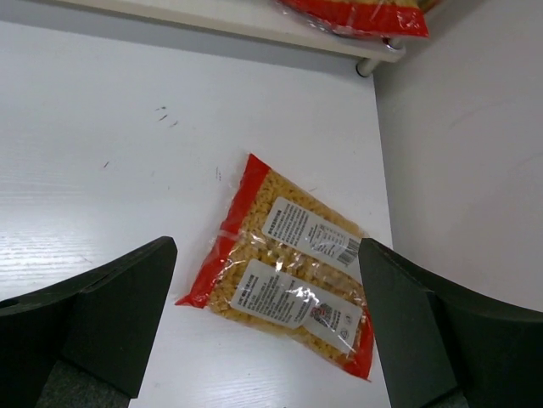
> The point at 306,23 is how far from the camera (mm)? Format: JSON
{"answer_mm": 379}
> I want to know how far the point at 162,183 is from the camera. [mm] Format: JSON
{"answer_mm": 360}
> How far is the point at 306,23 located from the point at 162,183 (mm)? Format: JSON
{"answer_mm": 243}
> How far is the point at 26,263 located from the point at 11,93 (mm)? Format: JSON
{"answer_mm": 169}
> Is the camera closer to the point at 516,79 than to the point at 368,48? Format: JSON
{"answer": true}
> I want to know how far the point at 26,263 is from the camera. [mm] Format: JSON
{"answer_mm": 307}
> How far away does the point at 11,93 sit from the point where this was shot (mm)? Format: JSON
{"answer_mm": 328}
